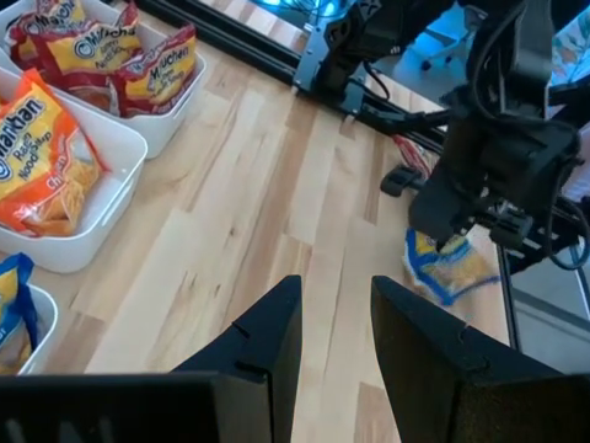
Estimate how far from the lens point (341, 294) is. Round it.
19 inches
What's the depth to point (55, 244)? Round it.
13 inches
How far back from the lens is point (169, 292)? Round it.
16 inches
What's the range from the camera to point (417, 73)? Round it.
117 inches
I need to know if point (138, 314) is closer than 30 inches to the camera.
yes
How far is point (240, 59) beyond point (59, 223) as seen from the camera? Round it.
13 inches
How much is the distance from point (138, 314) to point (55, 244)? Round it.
4 inches
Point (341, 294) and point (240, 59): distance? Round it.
17 inches
